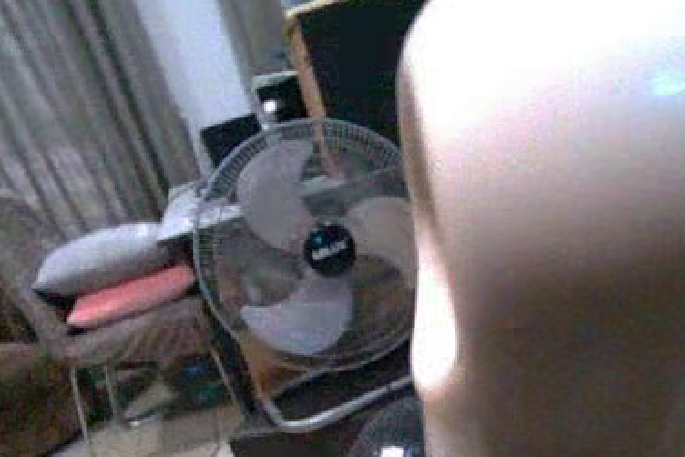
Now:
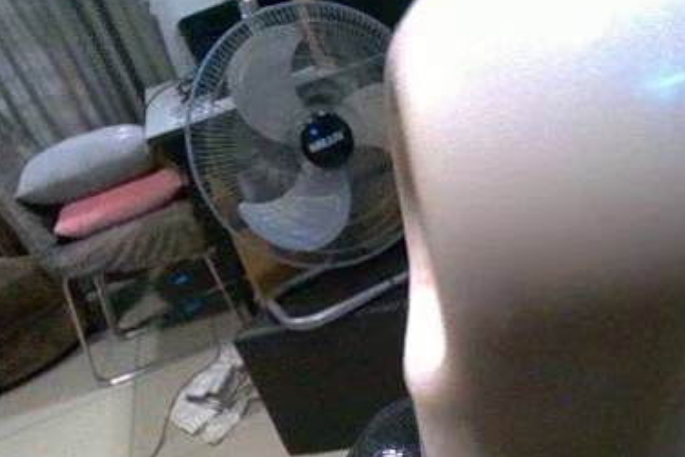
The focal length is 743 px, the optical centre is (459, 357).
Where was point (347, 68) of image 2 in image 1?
[353, 181]
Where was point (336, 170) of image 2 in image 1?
[337, 277]
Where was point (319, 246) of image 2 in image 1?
[317, 351]
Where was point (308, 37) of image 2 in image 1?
[320, 152]
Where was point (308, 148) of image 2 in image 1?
[312, 256]
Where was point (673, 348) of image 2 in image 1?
on the gripper
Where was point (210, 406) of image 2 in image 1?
out of view
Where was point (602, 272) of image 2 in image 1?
moved
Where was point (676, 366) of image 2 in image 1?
on the gripper
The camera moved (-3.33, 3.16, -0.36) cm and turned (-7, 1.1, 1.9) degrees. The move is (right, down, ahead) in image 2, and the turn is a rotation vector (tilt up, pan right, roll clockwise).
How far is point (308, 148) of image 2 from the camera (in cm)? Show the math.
Match in image 1: (312, 256)
Lens distortion: small
Without the rotation = (312, 256) rotated by (7, -1.1, -1.9) degrees = (288, 166)
Shift in x = 288 - 308 = -20 px
Pixels from centre = 288 - 459 = -171 px
Depth = (focal length * move right - pixels from centre * move ahead) / shift = (743 * (-3.33) - (-171) * (-0.36)) / (-20) = (-2474.19 - 61.56) / (-20) = -2535.75 / (-20) = 126.8 cm
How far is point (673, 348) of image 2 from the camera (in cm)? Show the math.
Match in image 1: it moves with the camera, so can't triangulate
Estimated depth: about 6.3 cm
